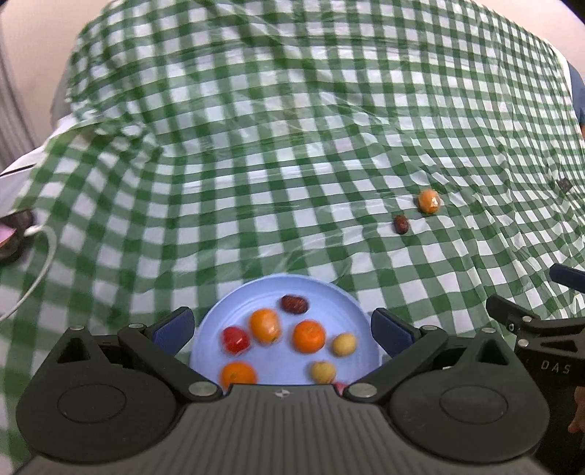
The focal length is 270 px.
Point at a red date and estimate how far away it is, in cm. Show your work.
Location: (293, 304)
Edge pixels: (281, 303), (308, 306)
Size in the image = √((308 - 281)² + (306 - 303)²) = 27 px
Actual size ≈ 3.3 cm
Distance = focal length · actual size / size in the image = 270 · 3.3 / 27 = 33.0 cm
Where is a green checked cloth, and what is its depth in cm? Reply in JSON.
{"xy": [240, 142], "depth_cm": 52.3}
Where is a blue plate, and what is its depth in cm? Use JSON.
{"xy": [277, 363], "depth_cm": 27.5}
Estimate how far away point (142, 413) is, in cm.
4.6
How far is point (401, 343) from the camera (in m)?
0.100
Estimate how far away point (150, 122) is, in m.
0.480
